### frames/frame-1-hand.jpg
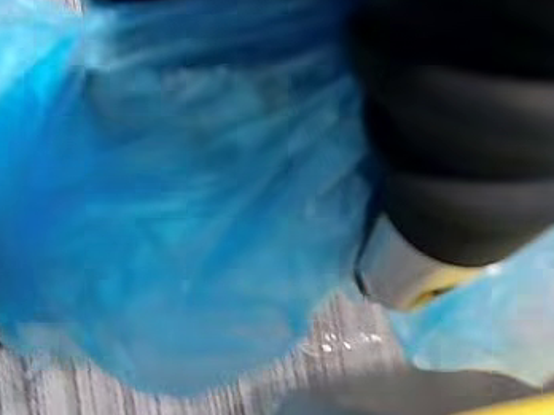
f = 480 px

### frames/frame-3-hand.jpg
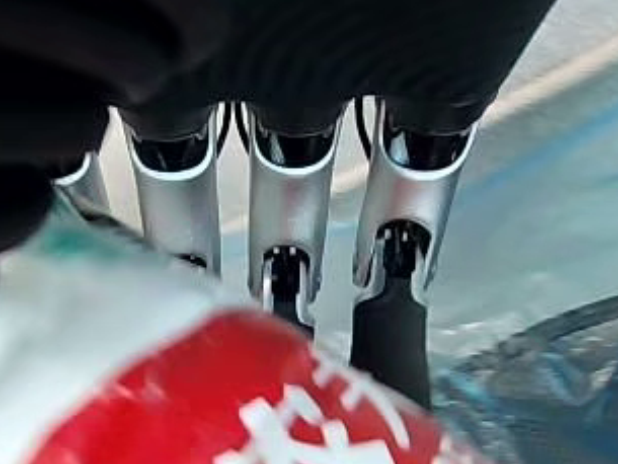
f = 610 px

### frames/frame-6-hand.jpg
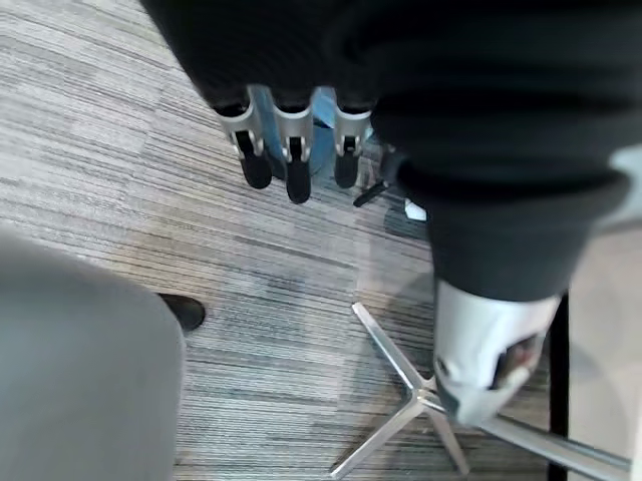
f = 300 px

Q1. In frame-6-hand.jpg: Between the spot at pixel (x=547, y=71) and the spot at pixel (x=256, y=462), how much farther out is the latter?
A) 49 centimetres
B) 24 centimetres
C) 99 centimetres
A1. A

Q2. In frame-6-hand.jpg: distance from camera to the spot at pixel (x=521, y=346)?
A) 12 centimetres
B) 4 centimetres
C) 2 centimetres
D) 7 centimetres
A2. D

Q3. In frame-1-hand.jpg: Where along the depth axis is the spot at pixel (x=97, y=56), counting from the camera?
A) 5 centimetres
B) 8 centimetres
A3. B

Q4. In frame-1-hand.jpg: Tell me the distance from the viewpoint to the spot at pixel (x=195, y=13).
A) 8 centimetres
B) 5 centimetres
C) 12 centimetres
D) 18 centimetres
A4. A

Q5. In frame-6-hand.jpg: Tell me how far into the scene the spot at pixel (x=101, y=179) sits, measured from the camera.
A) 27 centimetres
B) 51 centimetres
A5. B

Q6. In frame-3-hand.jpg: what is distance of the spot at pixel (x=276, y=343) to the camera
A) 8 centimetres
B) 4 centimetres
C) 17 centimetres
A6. A

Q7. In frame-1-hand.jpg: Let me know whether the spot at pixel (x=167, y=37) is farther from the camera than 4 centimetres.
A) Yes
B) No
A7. A

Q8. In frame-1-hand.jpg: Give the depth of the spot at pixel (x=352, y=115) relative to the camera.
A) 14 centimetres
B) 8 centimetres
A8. B

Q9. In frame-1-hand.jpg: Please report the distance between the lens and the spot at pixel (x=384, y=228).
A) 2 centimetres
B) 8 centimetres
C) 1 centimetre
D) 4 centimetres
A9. B

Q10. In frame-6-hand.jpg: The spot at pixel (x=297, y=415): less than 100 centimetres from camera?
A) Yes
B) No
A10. A

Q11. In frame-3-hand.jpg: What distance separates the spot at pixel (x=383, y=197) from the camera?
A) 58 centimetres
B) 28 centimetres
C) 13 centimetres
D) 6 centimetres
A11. C

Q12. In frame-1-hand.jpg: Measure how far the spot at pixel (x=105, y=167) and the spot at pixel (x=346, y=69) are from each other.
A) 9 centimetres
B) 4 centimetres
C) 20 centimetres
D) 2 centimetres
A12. B

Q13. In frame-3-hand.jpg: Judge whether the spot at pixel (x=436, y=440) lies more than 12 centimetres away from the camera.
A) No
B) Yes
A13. A

